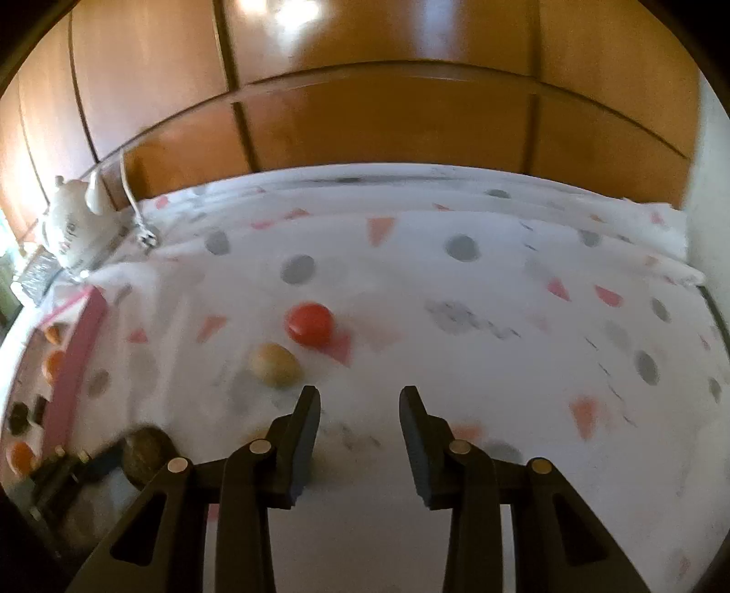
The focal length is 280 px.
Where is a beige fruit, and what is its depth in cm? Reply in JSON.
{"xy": [274, 365], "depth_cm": 15.6}
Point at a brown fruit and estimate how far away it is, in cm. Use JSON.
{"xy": [146, 456], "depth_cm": 11.2}
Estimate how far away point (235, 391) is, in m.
0.16
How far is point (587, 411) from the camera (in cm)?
12.5
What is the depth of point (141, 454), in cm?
11.1
